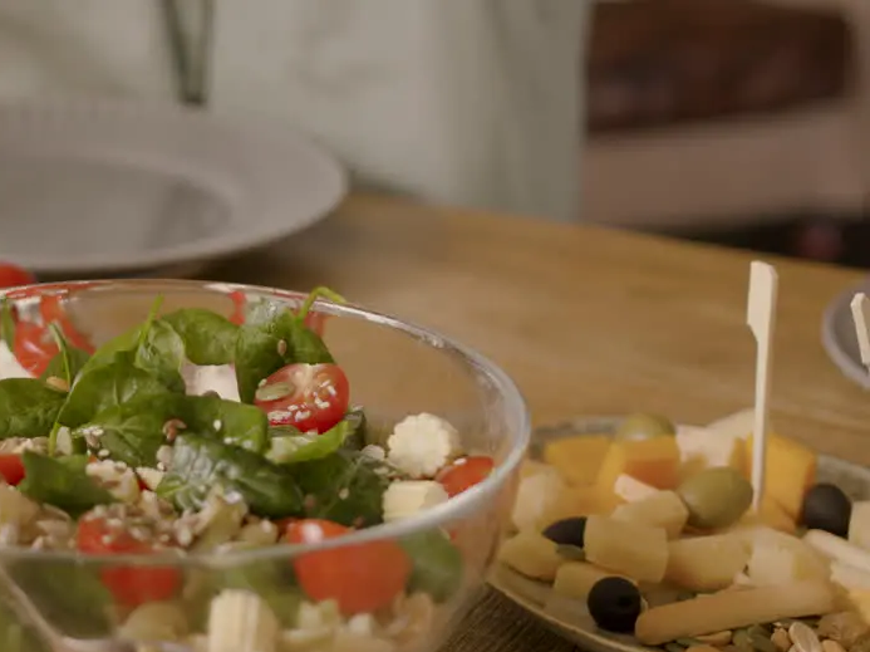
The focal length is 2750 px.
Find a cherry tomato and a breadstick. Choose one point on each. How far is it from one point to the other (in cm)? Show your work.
Cherry tomato: pixel (348, 567), depth ~ 70.8 cm
Breadstick: pixel (733, 611), depth ~ 80.3 cm
Gap in the image plane ~ 12.3 cm
Depth gap = 80.3 - 70.8 = 9.5 cm
Total distance = sqrt(gap in the image plane**2 + depth gap**2) = sqrt(12.3**2 + 9.5**2) = 15.5 cm
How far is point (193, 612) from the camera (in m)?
0.703
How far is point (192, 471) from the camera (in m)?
0.753
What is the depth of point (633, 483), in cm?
86.7
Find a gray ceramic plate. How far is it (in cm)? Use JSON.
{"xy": [42, 182], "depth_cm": 131.0}
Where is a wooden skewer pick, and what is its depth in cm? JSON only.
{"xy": [761, 367], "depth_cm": 86.5}
